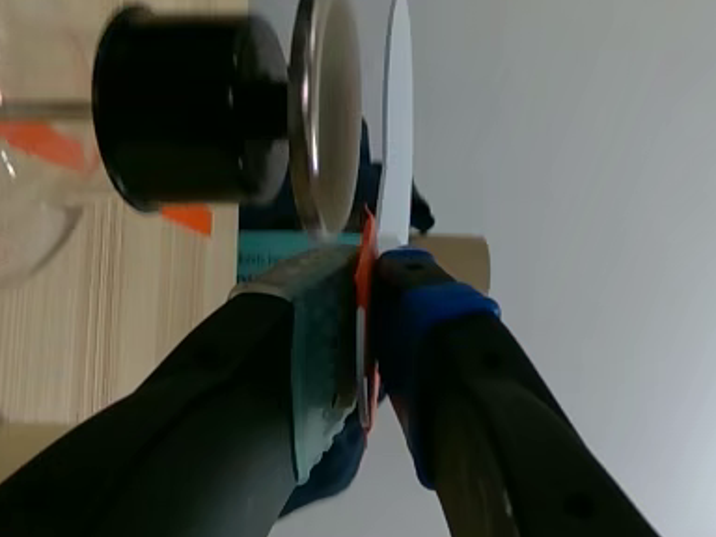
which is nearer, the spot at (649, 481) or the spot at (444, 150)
The spot at (444, 150)
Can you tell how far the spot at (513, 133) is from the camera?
102.0 cm
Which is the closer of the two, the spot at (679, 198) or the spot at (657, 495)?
The spot at (679, 198)
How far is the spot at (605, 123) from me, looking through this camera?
99.5 cm
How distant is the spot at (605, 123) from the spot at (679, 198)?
17.6 cm
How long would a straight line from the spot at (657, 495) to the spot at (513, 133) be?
88.5 cm
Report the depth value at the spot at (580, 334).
122.7 cm
